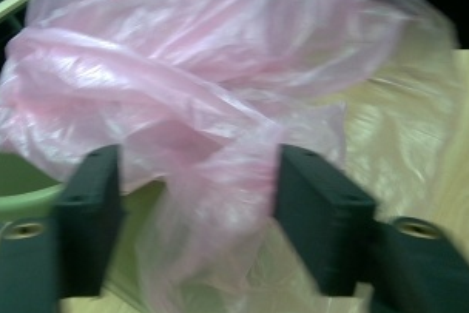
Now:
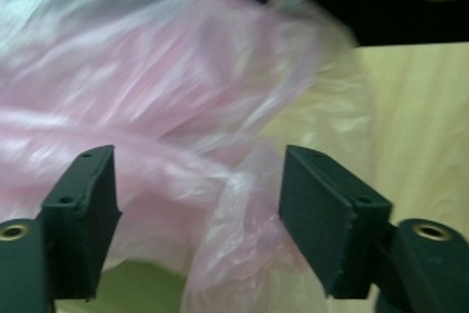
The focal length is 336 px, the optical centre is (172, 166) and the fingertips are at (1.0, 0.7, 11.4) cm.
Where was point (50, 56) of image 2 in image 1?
out of view
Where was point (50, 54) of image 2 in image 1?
out of view
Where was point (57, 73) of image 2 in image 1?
[118, 7]
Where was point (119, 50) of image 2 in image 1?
out of view
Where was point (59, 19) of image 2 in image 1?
out of view
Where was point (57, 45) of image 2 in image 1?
out of view
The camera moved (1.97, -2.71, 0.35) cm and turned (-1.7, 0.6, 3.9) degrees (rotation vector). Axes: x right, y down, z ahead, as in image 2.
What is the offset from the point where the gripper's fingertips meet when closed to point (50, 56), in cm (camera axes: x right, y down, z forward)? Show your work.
In image 1: out of view, so can't triangulate
Estimated depth ≈ 12.5 cm
Right of the camera = (x − centre x) × depth / focal length = (50 − 172) × 12.5 / 336 = -4.5 cm
Down from the camera = (y − centre y) × depth / focal length = (56 − 166) × 12.5 / 336 = -4.1 cm
Offset = (right, down, depth) − fingertips = (-4.5, -4.1, 12.5) − (1.0, 0.7, 11.4) = (-5.5, -4.8, 1.1) cm
Between the fingers? no
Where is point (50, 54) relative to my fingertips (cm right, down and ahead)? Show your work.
In image 1: out of view, so can't triangulate
Estimated depth ≈ 12.5 cm
Right of the camera = (x − centre x) × depth / focal length = (50 − 172) × 12.5 / 336 = -4.5 cm
Down from the camera = (y − centre y) × depth / focal length = (54 − 166) × 12.5 / 336 = -4.2 cm
Offset = (right, down, depth) − fingertips = (-4.5, -4.2, 12.5) − (1.0, 0.7, 11.4) = (-5.5, -4.9, 1.1) cm
Between the fingers? no
